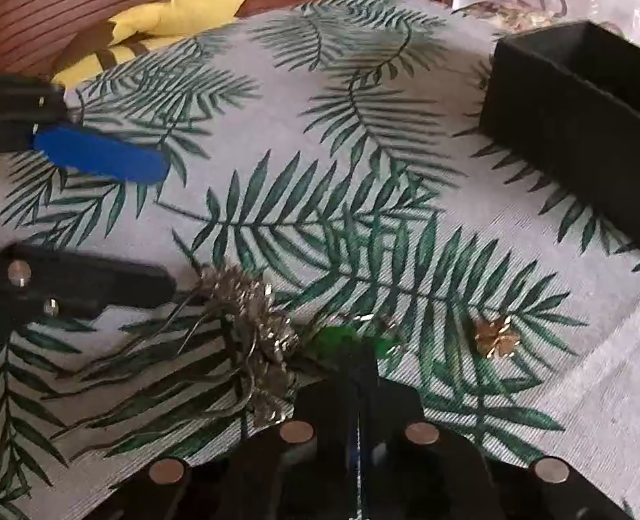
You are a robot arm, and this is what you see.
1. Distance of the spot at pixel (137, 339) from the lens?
13.9 cm
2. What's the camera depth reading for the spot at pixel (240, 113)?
22.5 cm
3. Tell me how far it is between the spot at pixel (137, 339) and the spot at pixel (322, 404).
8.3 cm
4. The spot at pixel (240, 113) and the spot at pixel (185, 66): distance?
9.4 cm
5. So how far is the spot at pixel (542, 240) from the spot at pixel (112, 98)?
28.2 cm
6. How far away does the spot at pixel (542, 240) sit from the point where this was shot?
15.9 cm
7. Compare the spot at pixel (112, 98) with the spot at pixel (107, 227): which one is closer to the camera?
the spot at pixel (107, 227)
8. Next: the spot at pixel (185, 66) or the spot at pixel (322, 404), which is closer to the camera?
the spot at pixel (322, 404)
